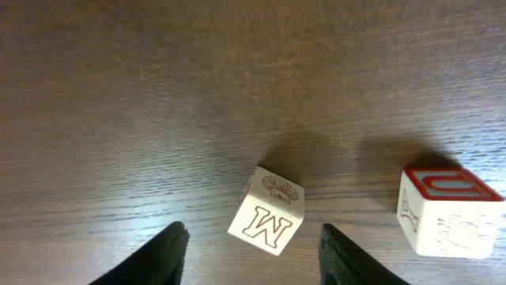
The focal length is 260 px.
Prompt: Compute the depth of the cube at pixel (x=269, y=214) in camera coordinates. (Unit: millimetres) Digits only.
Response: 124

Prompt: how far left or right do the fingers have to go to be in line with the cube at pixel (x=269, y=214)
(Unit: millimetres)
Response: 9 to the right

